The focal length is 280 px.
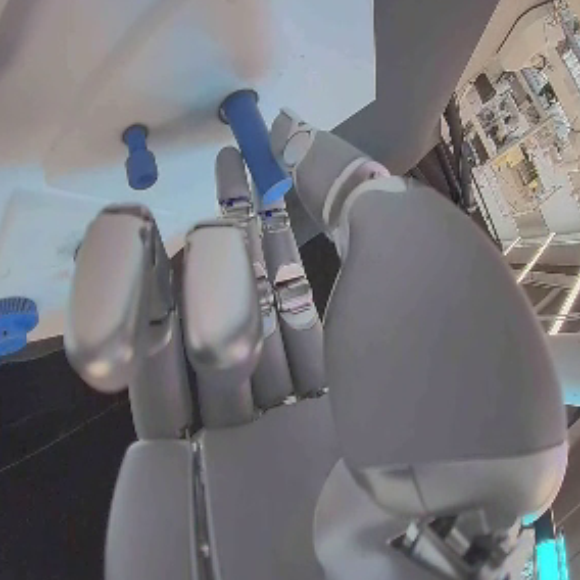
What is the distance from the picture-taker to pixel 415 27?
0.437 ft

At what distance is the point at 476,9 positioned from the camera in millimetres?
134

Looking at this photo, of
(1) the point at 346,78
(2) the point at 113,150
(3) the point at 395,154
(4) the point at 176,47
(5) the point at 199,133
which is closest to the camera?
(4) the point at 176,47

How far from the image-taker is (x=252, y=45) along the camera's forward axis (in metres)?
0.10

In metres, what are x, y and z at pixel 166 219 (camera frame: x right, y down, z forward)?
(-0.091, -0.038, 0.191)

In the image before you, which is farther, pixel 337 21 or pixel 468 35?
pixel 468 35

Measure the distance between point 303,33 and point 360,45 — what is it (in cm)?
4.7

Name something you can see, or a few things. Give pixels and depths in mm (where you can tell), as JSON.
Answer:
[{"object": "blue peg", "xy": [250, 141], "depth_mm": 118}, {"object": "gear", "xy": [1, 331]}]

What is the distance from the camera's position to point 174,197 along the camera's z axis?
0.556ft

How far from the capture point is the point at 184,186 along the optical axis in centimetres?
16.6

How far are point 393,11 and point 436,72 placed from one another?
0.13 m

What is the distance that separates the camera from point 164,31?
2.90 inches

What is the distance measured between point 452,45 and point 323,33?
156 millimetres

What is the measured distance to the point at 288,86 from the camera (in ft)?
0.45

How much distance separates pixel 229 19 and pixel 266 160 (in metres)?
0.05

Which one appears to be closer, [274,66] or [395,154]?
[274,66]

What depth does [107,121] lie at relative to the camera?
0.09 metres

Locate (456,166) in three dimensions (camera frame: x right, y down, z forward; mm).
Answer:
(380, -222, 525)
